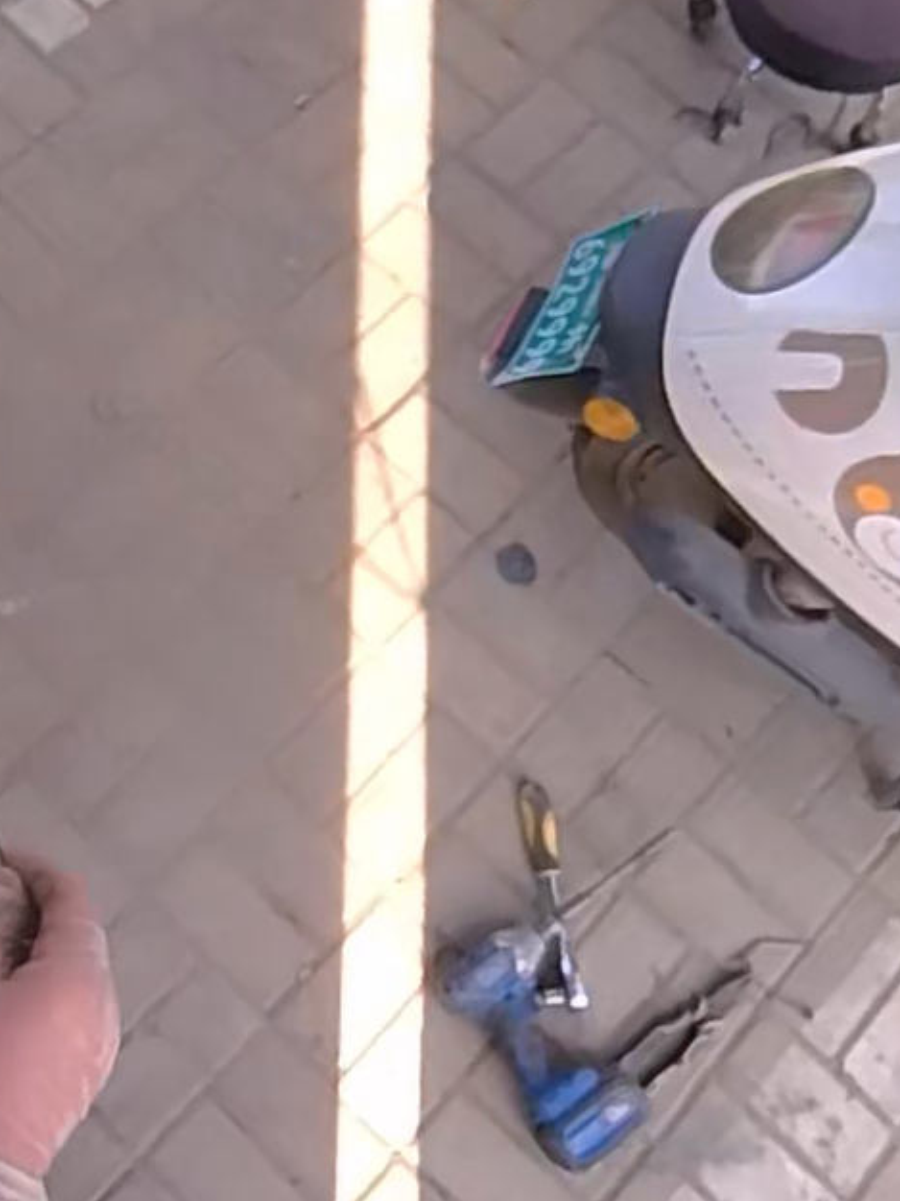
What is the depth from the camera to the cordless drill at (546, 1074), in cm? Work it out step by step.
Edge pixels: (472, 933), (612, 1152)
Physical size parallel to the image plane ≈ 27.4 cm
Size in the image = √((612 − 472)² + (1152 − 933)²) = 260 px
Focal length ≈ 1220 px
Depth = focal length × physical size ÷ size in the image = 1220 × 27.4 ÷ 260 = 128.6 cm
